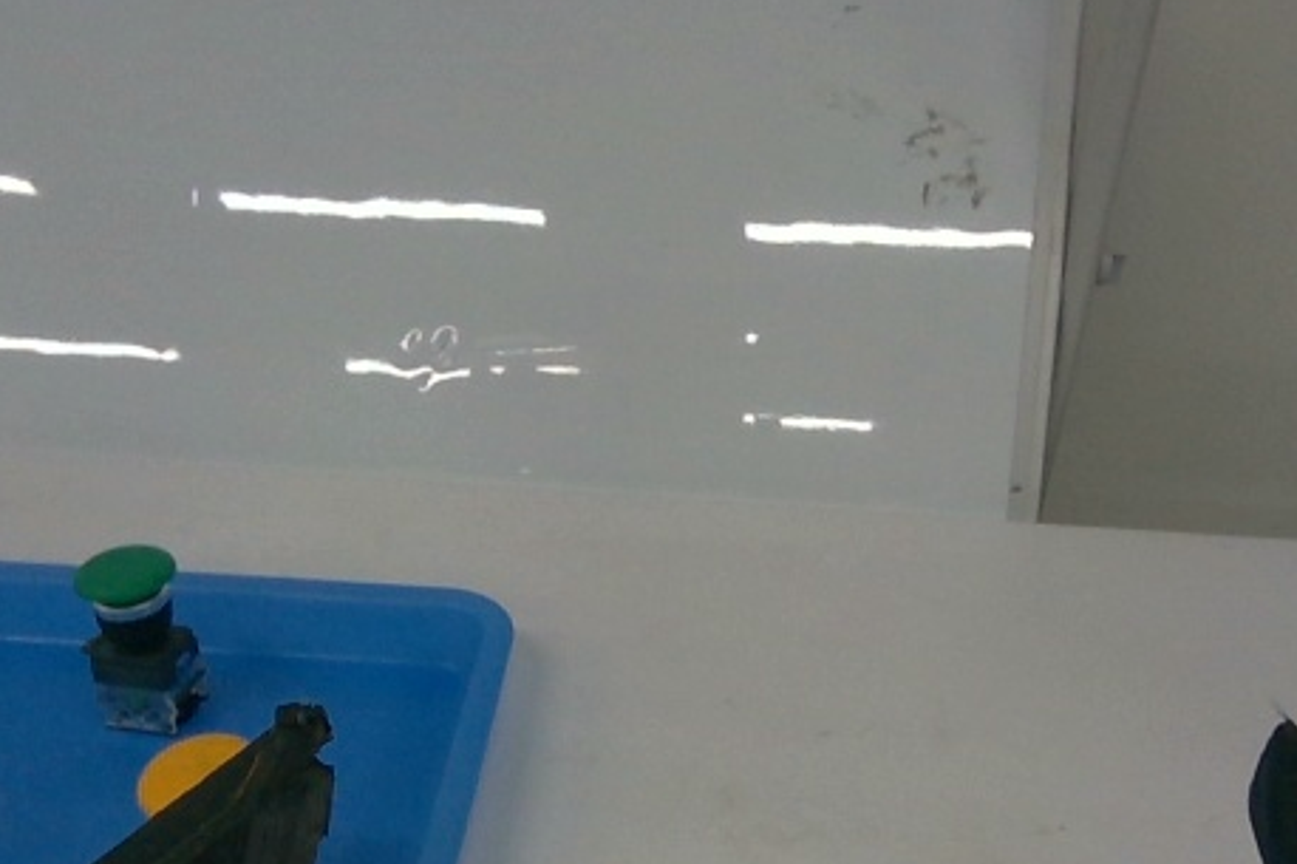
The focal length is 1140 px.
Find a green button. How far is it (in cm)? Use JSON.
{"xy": [117, 579], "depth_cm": 44.4}
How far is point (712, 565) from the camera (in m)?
0.618
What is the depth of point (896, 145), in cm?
66.6
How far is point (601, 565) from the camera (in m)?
0.611
